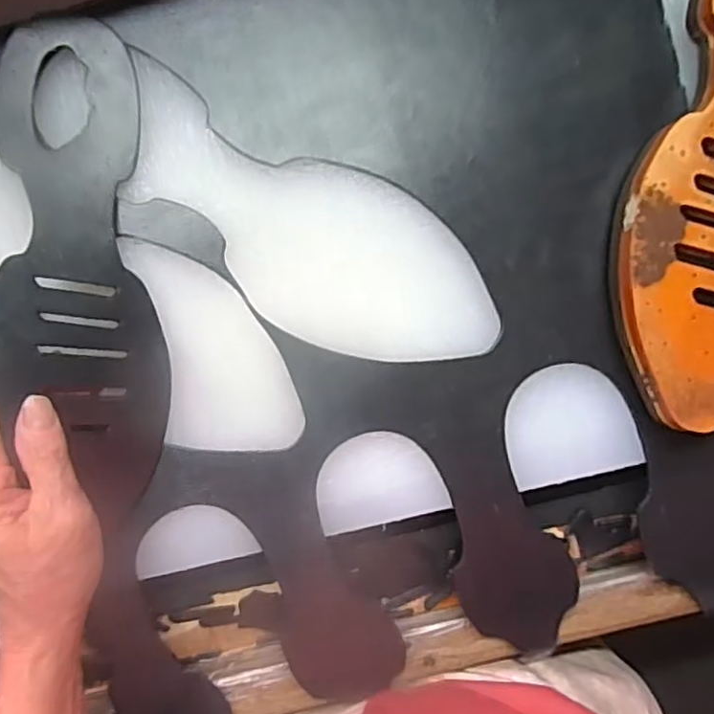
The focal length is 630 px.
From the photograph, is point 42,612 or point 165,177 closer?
point 42,612

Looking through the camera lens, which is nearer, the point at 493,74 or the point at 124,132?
the point at 124,132

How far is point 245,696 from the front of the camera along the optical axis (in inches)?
14.69

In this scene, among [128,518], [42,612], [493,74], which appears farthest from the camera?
[493,74]

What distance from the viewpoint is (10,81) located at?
0.328 m

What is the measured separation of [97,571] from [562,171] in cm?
33.2

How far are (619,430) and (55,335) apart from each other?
1.046 feet

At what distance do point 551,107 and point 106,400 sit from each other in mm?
298

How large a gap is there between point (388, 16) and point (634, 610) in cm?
38.1

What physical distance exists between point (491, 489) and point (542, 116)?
21.4cm

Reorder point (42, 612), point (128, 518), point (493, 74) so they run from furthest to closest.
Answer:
point (493, 74), point (128, 518), point (42, 612)

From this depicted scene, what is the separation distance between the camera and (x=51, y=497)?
0.279 m

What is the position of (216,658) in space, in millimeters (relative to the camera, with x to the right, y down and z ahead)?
(-92, 197, 394)

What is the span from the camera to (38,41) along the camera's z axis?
0.333 meters

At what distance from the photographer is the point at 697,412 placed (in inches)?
14.73

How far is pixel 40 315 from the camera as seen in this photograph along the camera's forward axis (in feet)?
0.986

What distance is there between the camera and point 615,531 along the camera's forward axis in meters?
0.436

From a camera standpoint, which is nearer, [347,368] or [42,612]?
[42,612]

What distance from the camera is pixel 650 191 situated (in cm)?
37.1

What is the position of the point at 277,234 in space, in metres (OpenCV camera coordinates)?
(-0.047, -0.069, 0.361)

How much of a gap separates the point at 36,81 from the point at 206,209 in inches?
4.54

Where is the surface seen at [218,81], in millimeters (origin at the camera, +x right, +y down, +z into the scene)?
(-80, -154, 359)

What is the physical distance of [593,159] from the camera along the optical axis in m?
0.389
